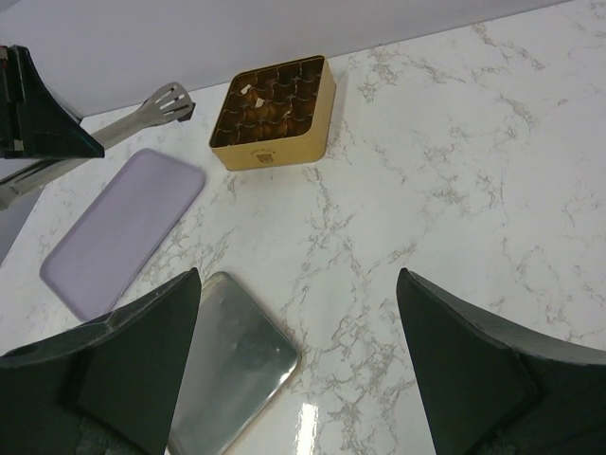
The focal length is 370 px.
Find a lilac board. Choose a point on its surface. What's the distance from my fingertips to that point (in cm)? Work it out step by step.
Where the fingertips would meet: at (296, 280), depth: about 14.9 cm
Lilac board: at (99, 256), depth: about 63.8 cm
Forward = object depth - fingertip depth = 63.8 - 14.9 = 48.9 cm
Right of the fingertips: about -34.8 cm
Down from the fingertips: about 2.8 cm
Total distance = sqrt(forward^2 + right^2 + down^2) = sqrt(48.9^2 + (-34.8)^2 + 2.8^2) = 60.1 cm
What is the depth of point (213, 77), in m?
0.789
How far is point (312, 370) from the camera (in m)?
0.415
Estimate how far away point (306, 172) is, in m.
0.566
